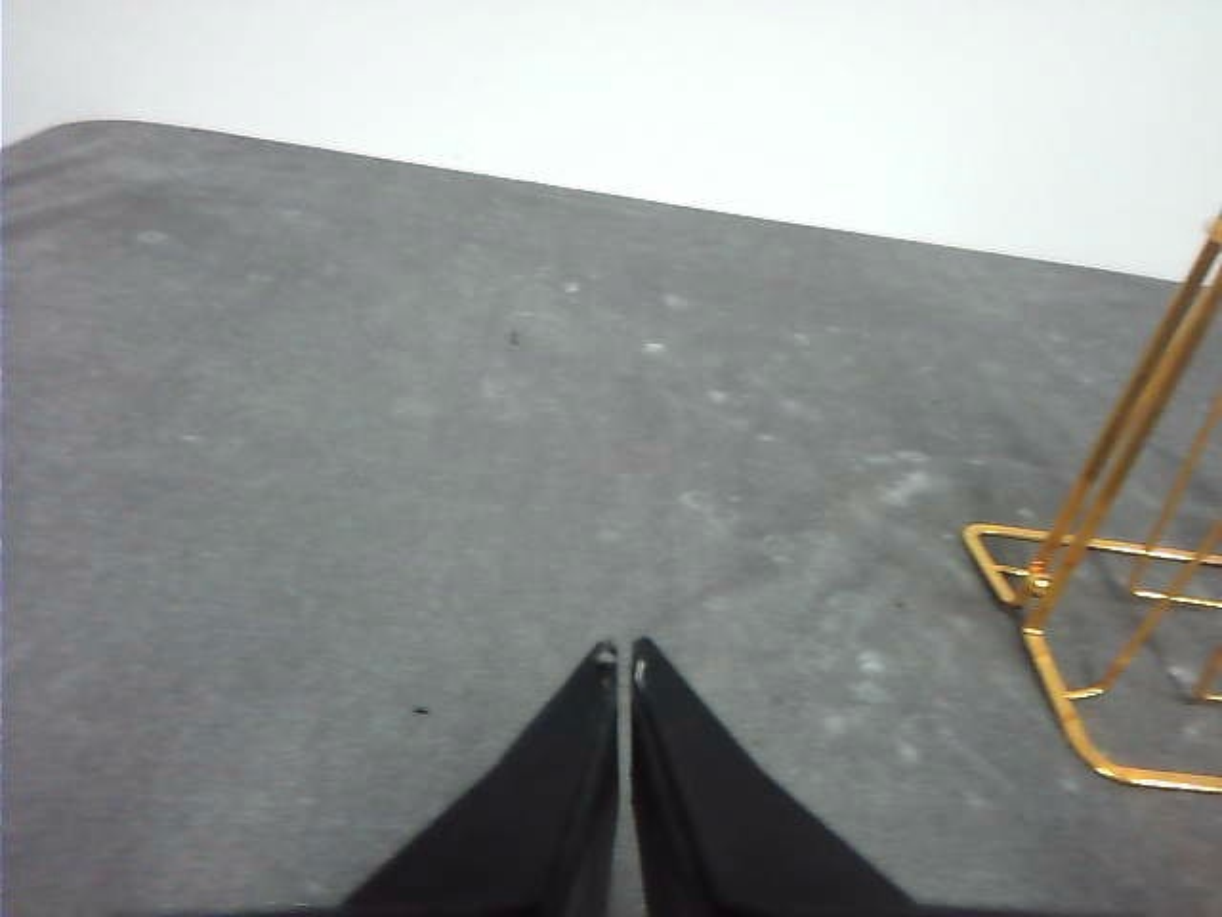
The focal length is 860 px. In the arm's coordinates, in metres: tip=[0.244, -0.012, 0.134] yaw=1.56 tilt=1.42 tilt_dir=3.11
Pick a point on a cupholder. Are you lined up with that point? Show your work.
Cupholder: at (1032, 593)
Going straight down, the gripper lands: below the picture
Error right in the picture ≈ 0.175 m
Error up in the picture ≈ 0.180 m
Picture right, in the arm's axes = (cos(yaw), sin(yaw)) = (cos(1.56), sin(1.56)) = (0.011, 1.000)
Picture up, in the arm's axes = (-sin(yaw), cos(yaw)) = (-1.000, 0.011)
Move = error right × picture right + error up × picture up = 0.175 × (0.011, 1.000) + 0.180 × (-1.000, 0.011) = (-0.178, 0.177) m
Goal = tip + move = (0.244, -0.012) + (-0.178, 0.177) = (0.066, 0.165) m
Length of the move = √((-0.178)² + 0.177²) = 0.251 m
Lined up (within 0.02 m)? 0.251 ≥ 0.02, so no
